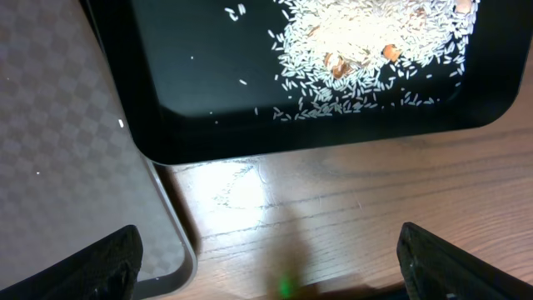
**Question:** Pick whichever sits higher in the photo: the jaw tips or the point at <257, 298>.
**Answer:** the jaw tips

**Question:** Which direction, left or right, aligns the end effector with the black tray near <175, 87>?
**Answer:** left

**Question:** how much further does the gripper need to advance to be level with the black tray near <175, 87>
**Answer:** 142 mm

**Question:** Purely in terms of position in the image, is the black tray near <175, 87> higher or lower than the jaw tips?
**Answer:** higher

